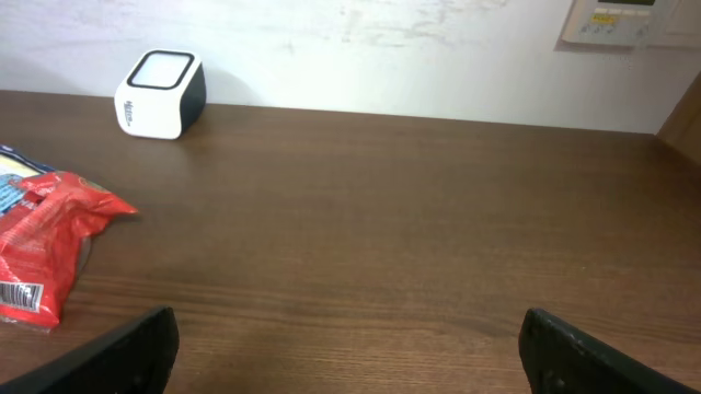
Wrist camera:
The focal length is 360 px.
To line the gripper up with the white barcode label, it needs to move 9.1 in to the left.
Seen from the camera, the white barcode label lies at a depth of 9.8 in.
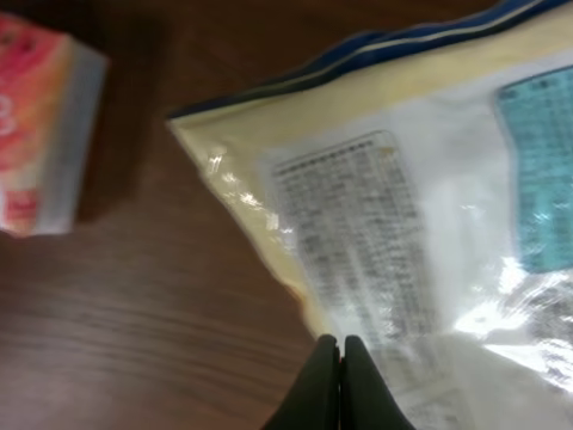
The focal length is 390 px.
To line the gripper up with the red packet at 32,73, it needs to move 4.2 in to the left.
Seen from the camera, the red packet lies at a depth of 5.2 in.
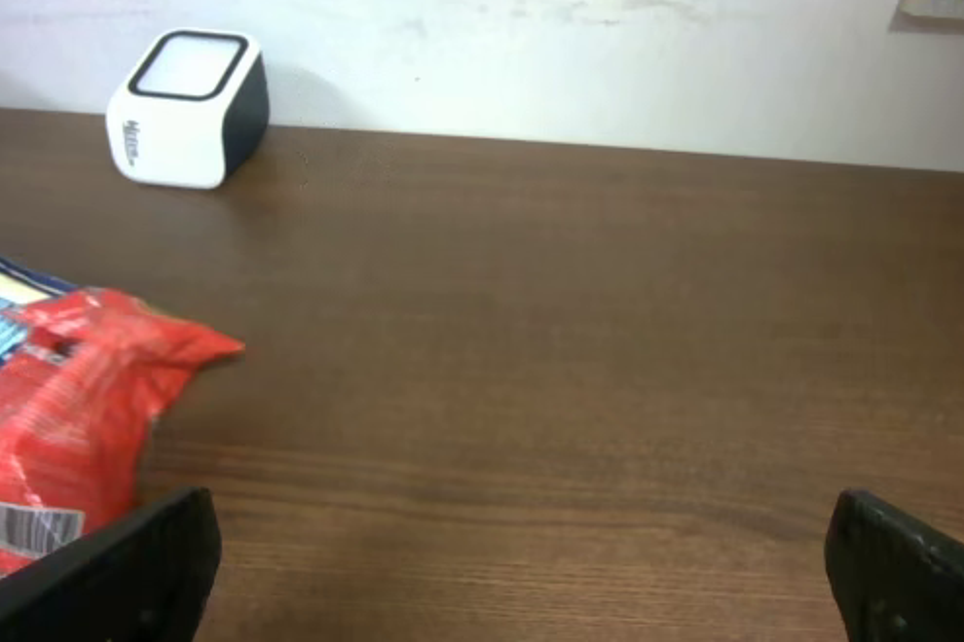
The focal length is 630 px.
To line the gripper up with the white barcode label at 26,532, it needs to move 7.0 in to the left.
Seen from the camera, the white barcode label at 26,532 lies at a depth of 8.8 in.
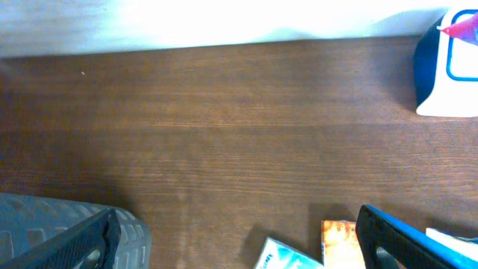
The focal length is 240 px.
To line the gripper up with the red packet at 461,31, it needs to move 10.7 in to the right.
Seen from the camera, the red packet at 461,31 lies at a depth of 11.5 in.
